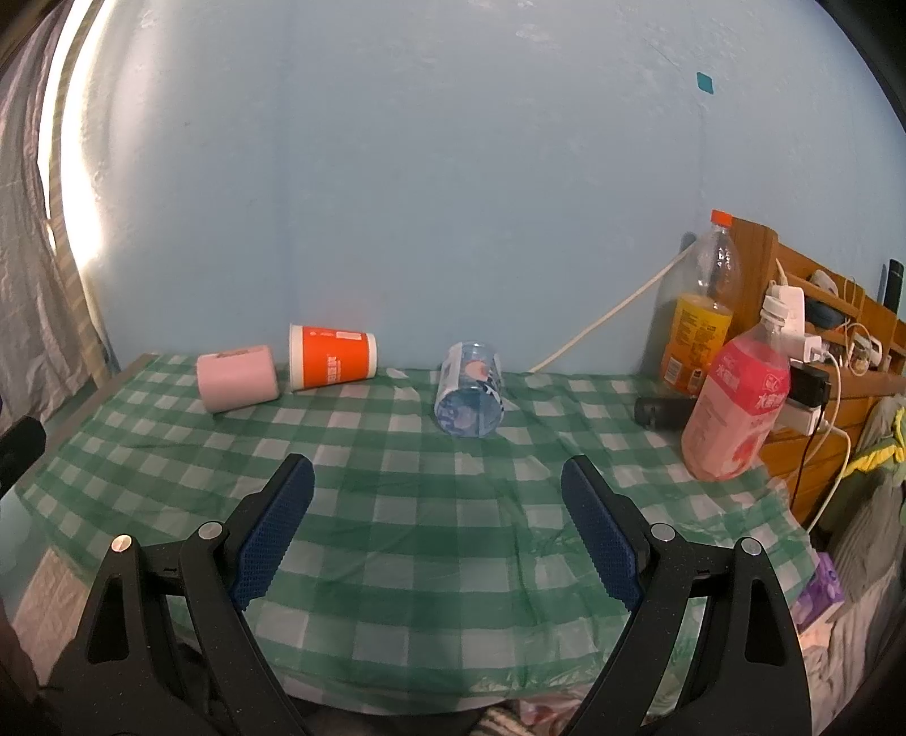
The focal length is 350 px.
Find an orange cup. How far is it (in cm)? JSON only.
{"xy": [333, 357], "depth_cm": 41.4}
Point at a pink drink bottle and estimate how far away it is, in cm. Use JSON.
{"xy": [736, 408], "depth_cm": 24.2}
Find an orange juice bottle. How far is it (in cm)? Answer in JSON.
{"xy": [700, 317], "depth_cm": 35.0}
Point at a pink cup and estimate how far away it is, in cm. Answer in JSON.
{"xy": [238, 378], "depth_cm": 36.3}
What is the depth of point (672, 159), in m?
0.336
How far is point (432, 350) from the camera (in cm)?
49.1
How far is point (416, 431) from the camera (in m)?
0.380
